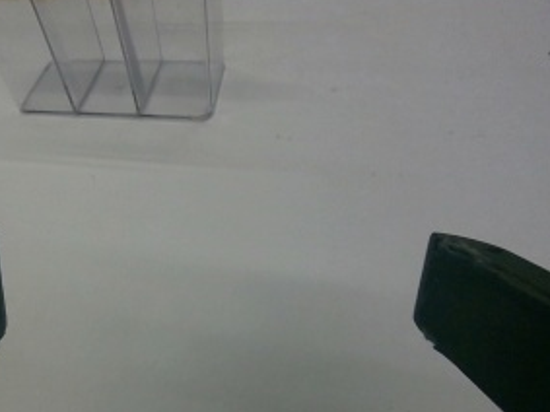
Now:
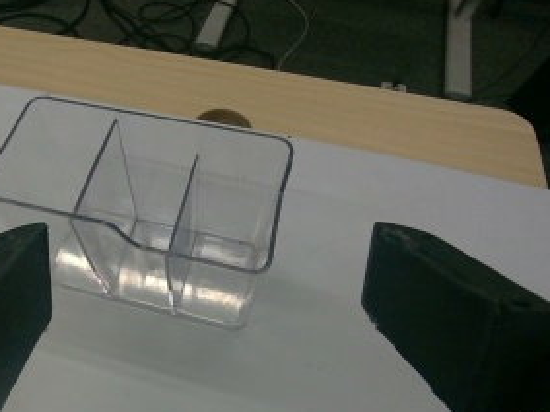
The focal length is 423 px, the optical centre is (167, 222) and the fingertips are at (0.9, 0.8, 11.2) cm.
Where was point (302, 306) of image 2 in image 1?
[268, 96]
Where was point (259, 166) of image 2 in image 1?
out of view
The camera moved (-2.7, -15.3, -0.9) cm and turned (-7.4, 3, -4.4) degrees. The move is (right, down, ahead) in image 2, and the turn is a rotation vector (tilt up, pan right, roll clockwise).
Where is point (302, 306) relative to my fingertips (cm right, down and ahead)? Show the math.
Same point in image 1: (268, 96)
Lens distortion: small
Without the rotation = (268, 96) rotated by (7.4, -3, 4.4) degrees = (261, 44)
Parallax in y = 44 - 306 = -262 px
Pixels from centre = 44 - 222 = -178 px
Depth = (focal length · move down - pixels from centre · move ahead) / parallax = (423 · (-15.3) - (-178) · (-0.9)) / (-262) = (-6471.9 - 160.2) / (-262) = -6632.1 / (-262) = 25.3 cm
Right of the camera = (x - centre x) · depth / focal length = (302 - 167) · 25.3 / 423 = 8.1 cm
Down from the camera = (y - centre y) · depth / focal length = (306 - 222) · 25.3 / 423 = 5.0 cm
From the fingertips = (right, down, depth) - fingertips = (8.1, 5.0, 25.3) - (0.9, 0.8, 11.2) = (7.2, 4.2, 14.1) cm
Would closing now pinch that exact spot? no
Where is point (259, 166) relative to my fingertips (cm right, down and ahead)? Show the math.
Same point in image 1: out of view, so can't triangulate
Depth ≈ 21.5 cm
Right of the camera = (x - centre x) · depth / focal length = (259 - 167) · 21.5 / 423 = 4.7 cm
Down from the camera = (y - centre y) · depth / focal length = (166 - 222) · 21.5 / 423 = -2.8 cm
From the fingertips = (right, down, depth) - fingertips = (4.7, -2.8, 21.5) - (0.9, 0.8, 11.2) = (3.8, -3.6, 10.3) cm
Would closing now pinch that exact spot? no
